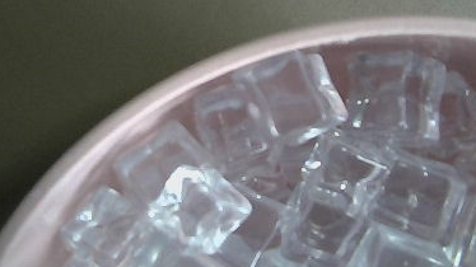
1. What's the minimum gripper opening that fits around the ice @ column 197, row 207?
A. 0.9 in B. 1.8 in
A
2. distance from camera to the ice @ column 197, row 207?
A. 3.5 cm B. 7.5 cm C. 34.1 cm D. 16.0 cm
D
